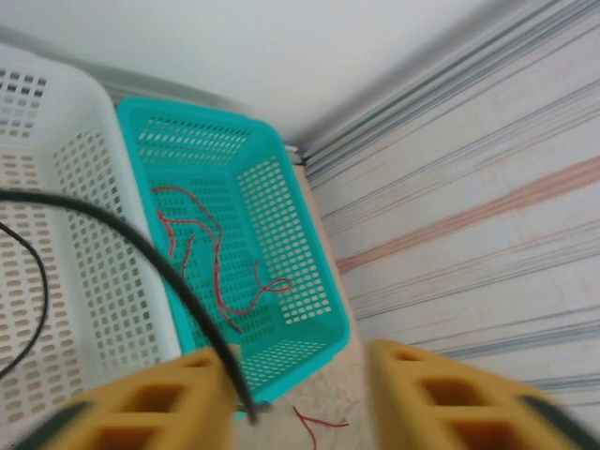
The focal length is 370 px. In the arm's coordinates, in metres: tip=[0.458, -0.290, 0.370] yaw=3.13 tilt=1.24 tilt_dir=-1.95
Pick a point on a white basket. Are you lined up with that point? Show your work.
White basket: at (109, 328)
Spot straight below the gripper: left of the image
Offset right in the image ~ 0.053 m
Offset up in the image ~ 0.095 m
Image right, in the arm's axes = (cos(yaw), sin(yaw)) = (cos(3.13), sin(3.13)) = (-1.000, 0.012)
Image up, in the arm's axes = (-sin(yaw), cos(yaw)) = (-0.012, -1.000)
Move = offset right * image right + offset up * image up = 0.053 * (-1.000, 0.012) + 0.095 * (-0.012, -1.000) = (-0.054, -0.094) m
Goal = tip + move = (0.458, -0.290) + (-0.054, -0.094) = (0.404, -0.384) m
Distance to move = sqrt((-0.054)**2 + (-0.094)**2) = 0.108 m
Lined up (within 0.02 m)? 0.108 >= 0.02, so no
